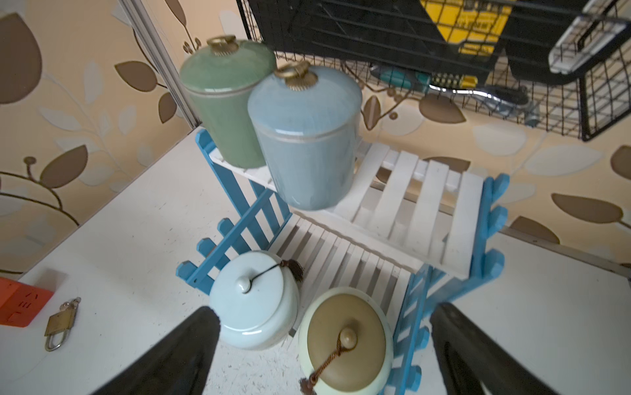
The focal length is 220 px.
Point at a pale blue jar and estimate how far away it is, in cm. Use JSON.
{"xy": [305, 103], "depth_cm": 14.3}
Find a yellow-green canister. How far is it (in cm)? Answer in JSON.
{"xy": [224, 70], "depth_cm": 17.0}
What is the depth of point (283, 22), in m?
0.22
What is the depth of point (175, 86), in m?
0.64
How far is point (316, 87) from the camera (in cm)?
14.8
